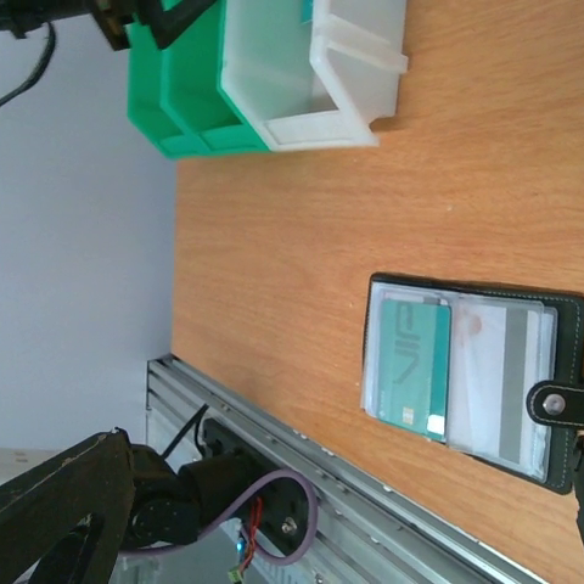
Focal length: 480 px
Hooking the card holder at column 566, row 402 and towing it leftward across the picture would take it which way, toward the centre or away from the centre?
toward the centre
Sweeping sideways from the photo's centre, which direction gets you to the teal credit card at column 415, row 329 before you hit the edge, right or left?
right
To put the card holder at column 566, row 402 at the image centre by sliding the object itself, should it move right or left?
left
If one sentence says the teal credit card at column 415, row 329 is not left of centre and another says the teal credit card at column 415, row 329 is not right of centre, which sentence is correct, the first or the second?
the first
